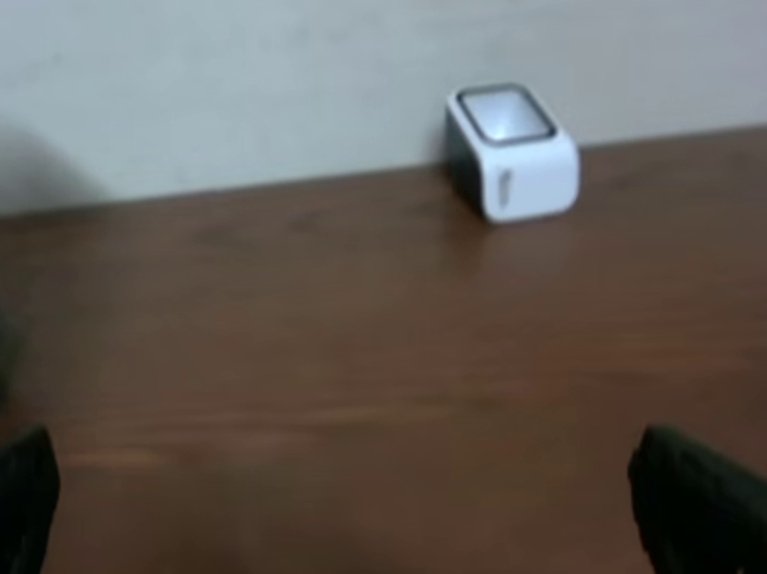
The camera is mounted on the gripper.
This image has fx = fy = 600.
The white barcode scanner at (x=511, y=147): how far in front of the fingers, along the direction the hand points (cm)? 41.3 centimeters
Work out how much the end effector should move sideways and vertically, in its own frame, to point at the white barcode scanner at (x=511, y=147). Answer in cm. 14.2 centimeters to the right and 6.9 centimeters down
